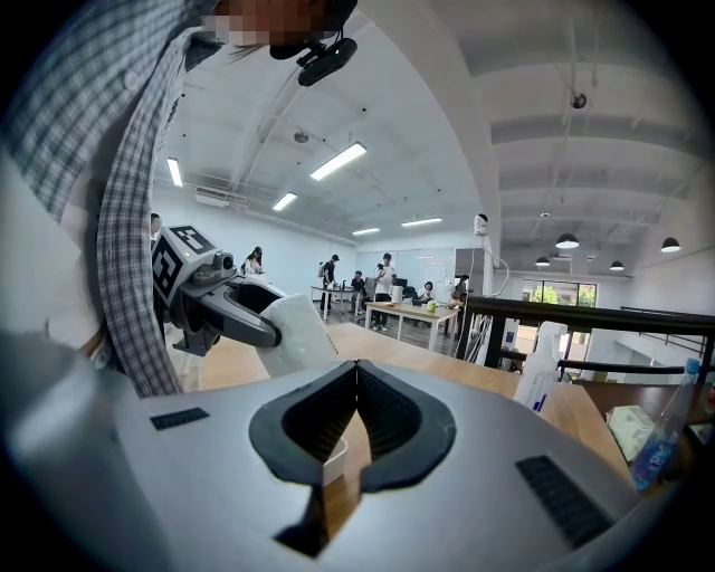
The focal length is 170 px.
### The point at [440, 275] or the point at [273, 141]: which one is farther away from the camera?
point at [440, 275]

### Quick one: depth of the point at [236, 366], in meters?
0.41

### Distance from the point at [440, 275] to the point at [464, 220], in meters?
1.82

